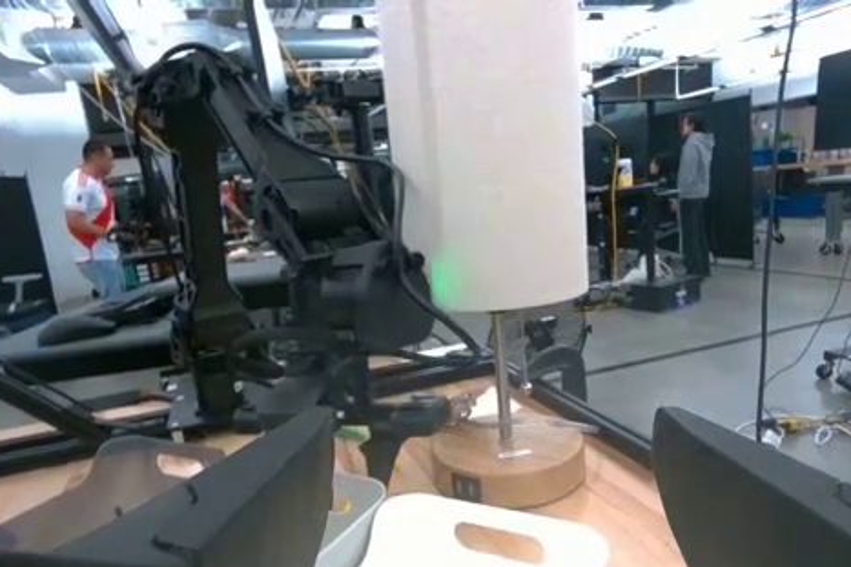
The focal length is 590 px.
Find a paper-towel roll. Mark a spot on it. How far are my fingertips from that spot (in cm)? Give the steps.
Where the fingertips would meet: pixel (497, 433), depth ≈ 10.9 cm
Paper-towel roll: pixel (480, 53), depth ≈ 38.7 cm
Forward = object depth - fingertip depth = 38.7 - 10.9 = 27.8 cm
Right of the fingertips ≈ 1.6 cm
Down from the fingertips ≈ -20.3 cm
Total distance = sqrt(forward^2 + right^2 + down^2) = sqrt(27.8^2 + 1.6^2 + (-20.3)^2) = 34.5 cm
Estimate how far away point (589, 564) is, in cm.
29.5
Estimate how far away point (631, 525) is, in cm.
45.2
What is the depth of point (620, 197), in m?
5.111
